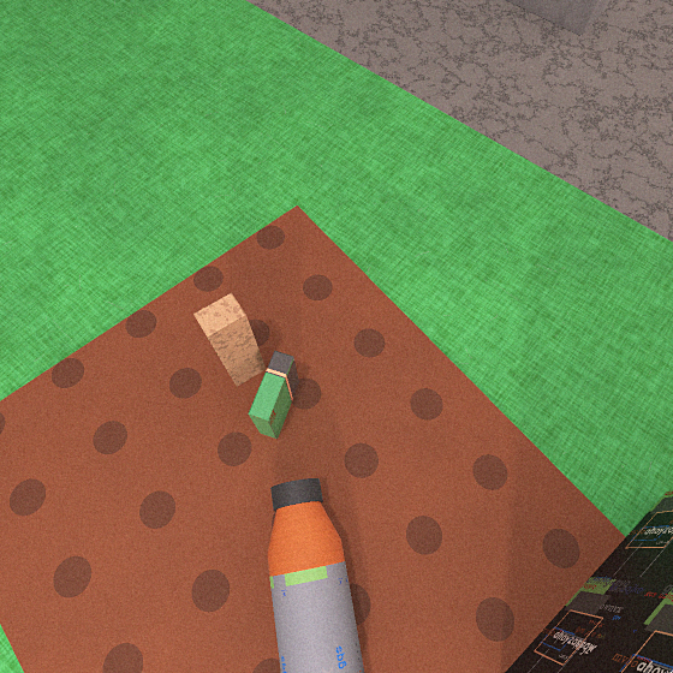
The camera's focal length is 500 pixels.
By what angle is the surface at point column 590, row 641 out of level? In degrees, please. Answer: 90°
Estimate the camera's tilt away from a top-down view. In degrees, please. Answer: 24°
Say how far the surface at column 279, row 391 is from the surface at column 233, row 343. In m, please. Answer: 0.039 m
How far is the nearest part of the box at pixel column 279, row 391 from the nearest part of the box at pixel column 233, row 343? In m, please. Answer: 0.013 m
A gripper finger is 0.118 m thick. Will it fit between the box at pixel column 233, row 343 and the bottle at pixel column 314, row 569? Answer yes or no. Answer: no
